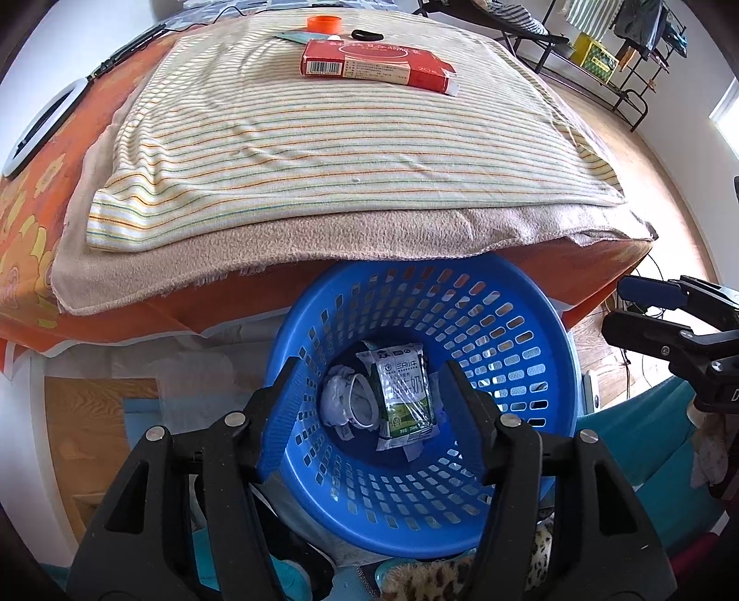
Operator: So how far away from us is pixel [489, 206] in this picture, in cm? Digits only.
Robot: 17.5
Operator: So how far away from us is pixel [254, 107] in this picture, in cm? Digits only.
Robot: 17.4
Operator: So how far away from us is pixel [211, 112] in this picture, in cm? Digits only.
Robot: 16.7
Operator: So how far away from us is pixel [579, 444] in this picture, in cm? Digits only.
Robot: 5.9
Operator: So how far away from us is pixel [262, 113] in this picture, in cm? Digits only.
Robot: 17.2
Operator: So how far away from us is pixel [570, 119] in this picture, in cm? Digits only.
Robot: 30.5
